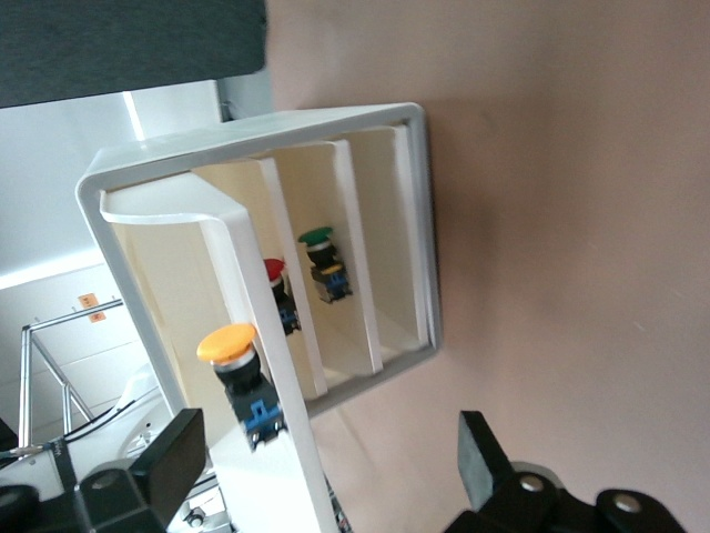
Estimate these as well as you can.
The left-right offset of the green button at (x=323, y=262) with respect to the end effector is 28 millimetres to the left.
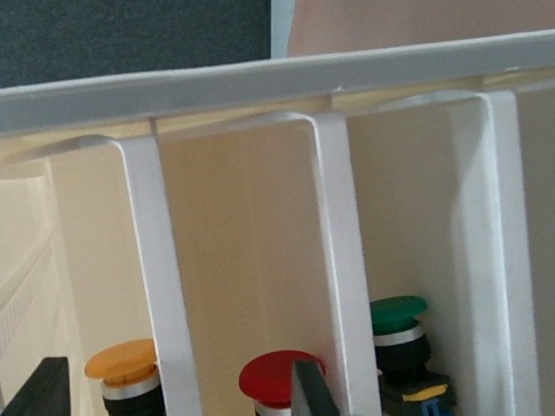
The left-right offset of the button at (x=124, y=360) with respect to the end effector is 28 millimetres to the left.
